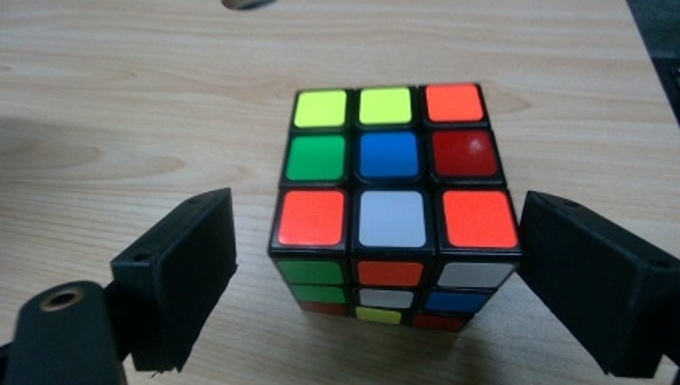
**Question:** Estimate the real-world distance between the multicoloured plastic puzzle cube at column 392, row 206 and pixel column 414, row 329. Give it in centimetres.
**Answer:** 6.3 centimetres

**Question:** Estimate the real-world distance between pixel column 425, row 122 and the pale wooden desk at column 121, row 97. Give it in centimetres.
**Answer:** 19.8 centimetres

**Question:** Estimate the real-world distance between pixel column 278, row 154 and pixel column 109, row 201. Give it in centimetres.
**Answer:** 8.2 centimetres

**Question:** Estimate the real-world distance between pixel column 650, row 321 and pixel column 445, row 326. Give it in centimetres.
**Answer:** 6.0 centimetres

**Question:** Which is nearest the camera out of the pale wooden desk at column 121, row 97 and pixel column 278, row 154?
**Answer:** pixel column 278, row 154

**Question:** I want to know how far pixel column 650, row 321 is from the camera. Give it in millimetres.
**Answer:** 61 millimetres

